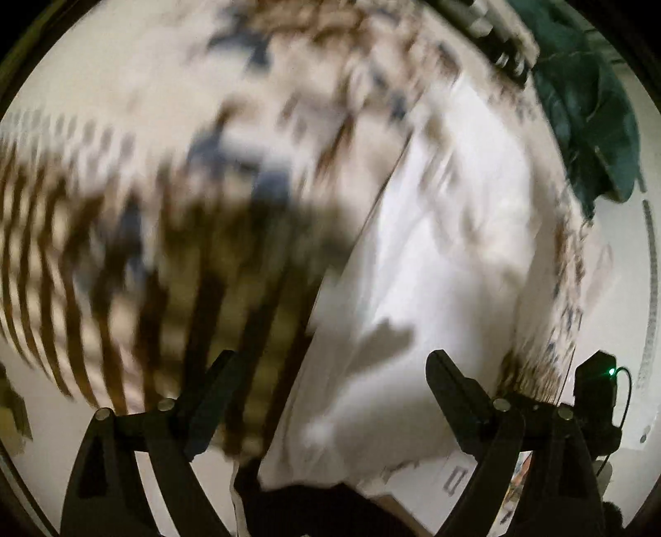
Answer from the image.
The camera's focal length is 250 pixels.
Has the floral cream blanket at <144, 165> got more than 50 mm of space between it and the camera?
Yes
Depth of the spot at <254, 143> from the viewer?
Roughly 123 mm from the viewpoint.
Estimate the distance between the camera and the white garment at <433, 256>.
About 174 mm.
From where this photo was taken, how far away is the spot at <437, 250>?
Depth: 174 mm.
